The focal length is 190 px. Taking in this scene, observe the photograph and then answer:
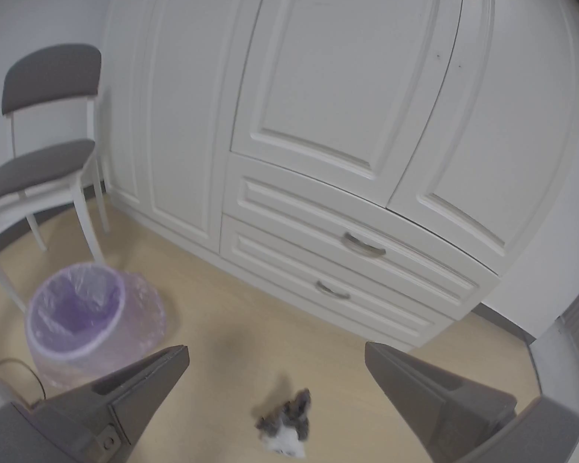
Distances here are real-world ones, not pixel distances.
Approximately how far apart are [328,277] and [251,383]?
0.364 metres

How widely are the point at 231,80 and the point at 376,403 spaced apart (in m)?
0.963

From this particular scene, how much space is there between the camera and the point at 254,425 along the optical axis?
318 mm

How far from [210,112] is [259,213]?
0.298 m

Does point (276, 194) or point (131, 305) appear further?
point (276, 194)

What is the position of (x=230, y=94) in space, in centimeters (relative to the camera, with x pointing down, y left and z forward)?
(-32.9, 13.3, 39.7)

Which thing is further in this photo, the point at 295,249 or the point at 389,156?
the point at 295,249

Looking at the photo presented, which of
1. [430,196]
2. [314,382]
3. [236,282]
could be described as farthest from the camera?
[236,282]

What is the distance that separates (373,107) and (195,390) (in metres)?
0.745

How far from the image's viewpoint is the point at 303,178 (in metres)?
0.434

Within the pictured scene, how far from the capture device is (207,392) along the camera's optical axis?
35.2cm

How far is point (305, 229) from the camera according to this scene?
0.497m

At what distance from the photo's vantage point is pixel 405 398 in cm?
5.3

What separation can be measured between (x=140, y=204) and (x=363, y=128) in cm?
87.1

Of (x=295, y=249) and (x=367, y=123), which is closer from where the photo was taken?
(x=367, y=123)

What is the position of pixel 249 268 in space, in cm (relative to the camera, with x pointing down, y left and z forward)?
(12.5, 13.6, 63.9)

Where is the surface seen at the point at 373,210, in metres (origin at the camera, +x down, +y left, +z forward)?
(-0.048, -0.185, 0.411)

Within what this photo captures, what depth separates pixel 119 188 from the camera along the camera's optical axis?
0.706 m

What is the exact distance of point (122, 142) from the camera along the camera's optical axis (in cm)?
57.3

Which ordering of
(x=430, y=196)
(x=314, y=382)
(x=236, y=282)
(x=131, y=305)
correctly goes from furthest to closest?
(x=236, y=282), (x=314, y=382), (x=430, y=196), (x=131, y=305)

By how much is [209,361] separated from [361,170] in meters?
0.604

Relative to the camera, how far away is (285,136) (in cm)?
41.2

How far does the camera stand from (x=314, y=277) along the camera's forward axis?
1.836ft
